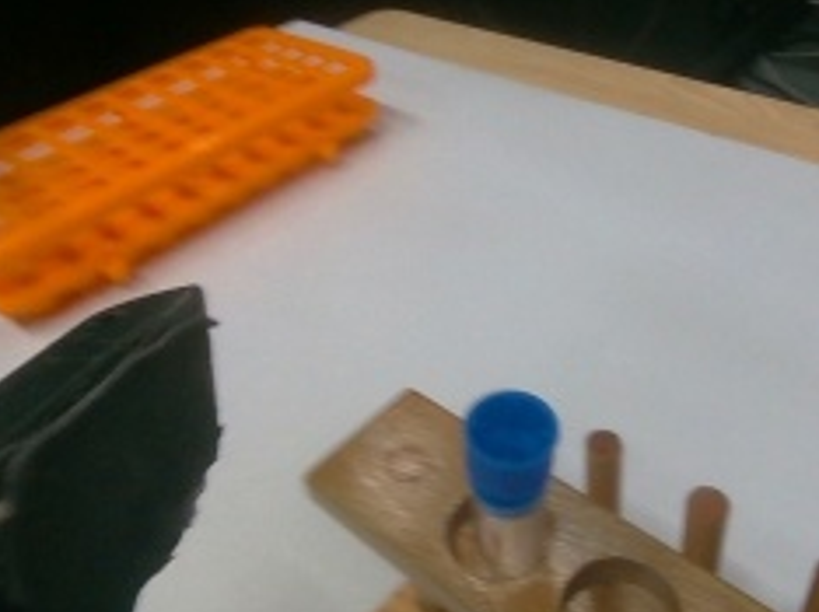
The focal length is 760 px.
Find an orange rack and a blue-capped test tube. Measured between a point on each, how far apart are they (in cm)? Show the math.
Orange rack: at (110, 173), depth ≈ 37.8 cm
Blue-capped test tube: at (512, 421), depth ≈ 13.0 cm
Offset across the image ≈ 21.1 cm
Depth offset = 37.8 − 13.0 = 24.8 cm
Distance = √(offset across the image² + depth offset²) = √(21.1² + 24.8²) = 32.6 cm
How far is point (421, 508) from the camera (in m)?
0.163
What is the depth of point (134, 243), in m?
0.378
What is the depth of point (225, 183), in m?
0.412
